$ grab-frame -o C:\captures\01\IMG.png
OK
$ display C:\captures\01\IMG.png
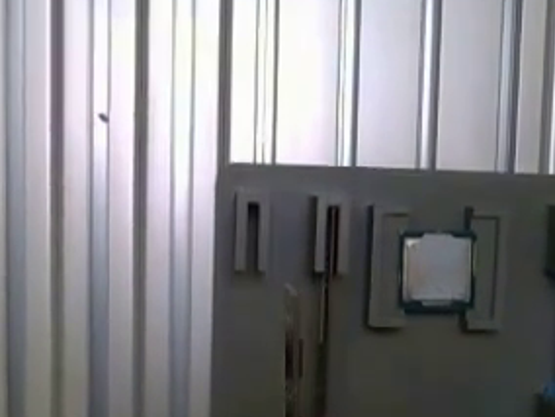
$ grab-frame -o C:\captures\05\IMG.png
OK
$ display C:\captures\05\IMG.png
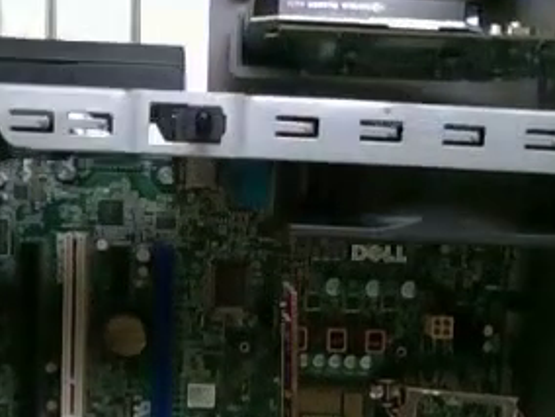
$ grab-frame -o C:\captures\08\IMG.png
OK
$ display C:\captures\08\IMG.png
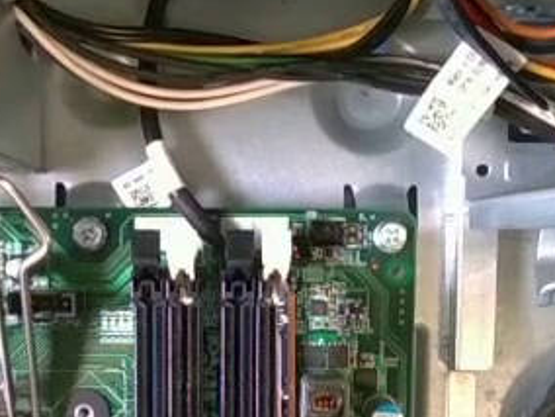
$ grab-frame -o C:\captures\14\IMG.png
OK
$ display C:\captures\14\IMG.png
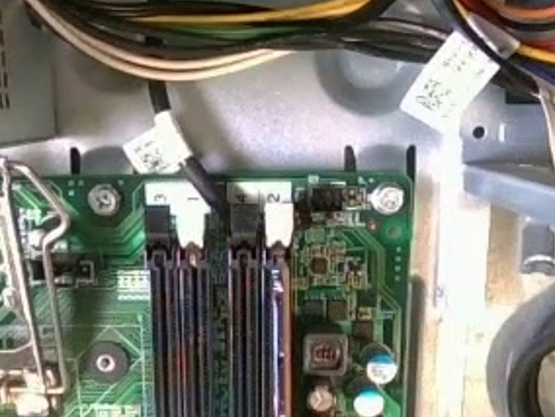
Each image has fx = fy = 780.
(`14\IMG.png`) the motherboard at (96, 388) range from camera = 203 mm
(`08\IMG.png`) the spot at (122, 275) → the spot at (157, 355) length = 21 mm
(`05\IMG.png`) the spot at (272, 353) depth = 362 mm
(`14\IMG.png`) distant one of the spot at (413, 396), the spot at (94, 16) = the spot at (413, 396)
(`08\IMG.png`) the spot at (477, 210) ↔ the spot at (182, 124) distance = 74 mm
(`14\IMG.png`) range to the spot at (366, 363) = 199 mm
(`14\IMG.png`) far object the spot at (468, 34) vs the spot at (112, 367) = the spot at (112, 367)
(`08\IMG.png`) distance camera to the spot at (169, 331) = 178 mm
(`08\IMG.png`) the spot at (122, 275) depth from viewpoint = 184 mm
